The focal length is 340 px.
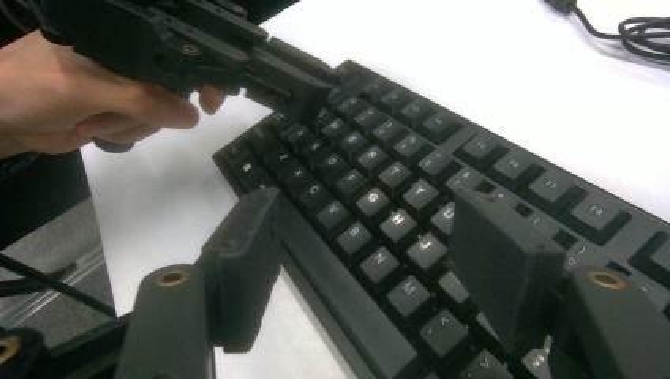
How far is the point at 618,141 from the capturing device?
0.179 metres

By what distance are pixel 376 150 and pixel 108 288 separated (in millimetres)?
1181

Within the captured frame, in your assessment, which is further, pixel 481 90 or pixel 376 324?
pixel 481 90

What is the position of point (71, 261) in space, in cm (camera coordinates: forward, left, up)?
(117.8, 90.8, -24.9)

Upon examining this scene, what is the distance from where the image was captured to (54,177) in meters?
1.088

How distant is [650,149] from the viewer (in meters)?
0.171

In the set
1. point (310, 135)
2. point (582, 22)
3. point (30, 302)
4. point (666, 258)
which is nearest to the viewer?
point (666, 258)

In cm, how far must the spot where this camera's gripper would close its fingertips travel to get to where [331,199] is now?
7.1

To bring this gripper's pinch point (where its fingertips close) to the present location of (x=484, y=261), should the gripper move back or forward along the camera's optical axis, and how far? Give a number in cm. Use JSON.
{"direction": "back", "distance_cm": 3.2}

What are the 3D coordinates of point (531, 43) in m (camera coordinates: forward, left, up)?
(0.247, -0.143, 0.106)

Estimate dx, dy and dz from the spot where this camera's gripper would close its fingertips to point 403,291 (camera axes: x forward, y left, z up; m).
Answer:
(0.029, -0.020, -0.035)

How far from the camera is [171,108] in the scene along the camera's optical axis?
0.188 metres

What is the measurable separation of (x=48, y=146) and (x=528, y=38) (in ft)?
1.063

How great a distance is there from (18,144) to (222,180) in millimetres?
114

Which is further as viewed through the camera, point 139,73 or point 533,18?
point 533,18

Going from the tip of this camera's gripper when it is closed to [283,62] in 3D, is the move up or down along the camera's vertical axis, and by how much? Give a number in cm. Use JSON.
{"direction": "up", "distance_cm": 7.1}

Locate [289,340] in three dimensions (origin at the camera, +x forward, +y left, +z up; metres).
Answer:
(0.162, 0.021, -0.072)

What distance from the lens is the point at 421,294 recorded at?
5.42 inches

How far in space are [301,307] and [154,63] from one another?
0.430 ft

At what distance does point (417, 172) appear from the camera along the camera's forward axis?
17.9 centimetres

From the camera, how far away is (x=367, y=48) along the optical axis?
0.996 ft

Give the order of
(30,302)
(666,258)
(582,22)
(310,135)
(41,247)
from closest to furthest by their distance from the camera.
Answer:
(666,258)
(310,135)
(582,22)
(30,302)
(41,247)

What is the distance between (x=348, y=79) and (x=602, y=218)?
0.174m

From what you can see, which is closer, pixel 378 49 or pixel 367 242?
pixel 367 242

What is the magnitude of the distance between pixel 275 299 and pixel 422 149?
0.110m

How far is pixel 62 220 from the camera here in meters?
1.336

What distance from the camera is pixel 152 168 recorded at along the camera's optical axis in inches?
10.95
